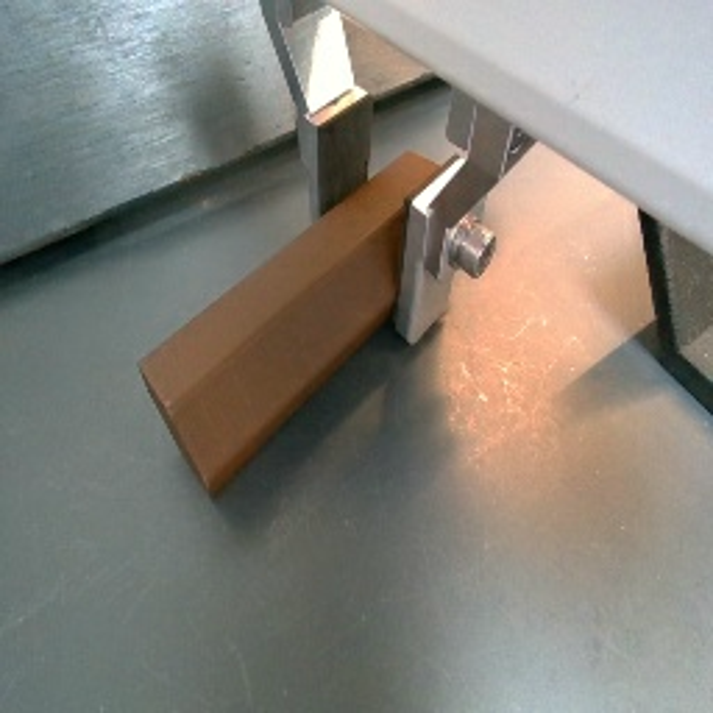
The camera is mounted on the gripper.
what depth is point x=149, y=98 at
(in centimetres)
17.7
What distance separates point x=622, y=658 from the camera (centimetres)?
9.4
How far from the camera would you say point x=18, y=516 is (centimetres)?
11.8
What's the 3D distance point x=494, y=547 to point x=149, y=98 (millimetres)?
179
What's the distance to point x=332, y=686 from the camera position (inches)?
3.7
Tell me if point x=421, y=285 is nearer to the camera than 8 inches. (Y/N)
Y.
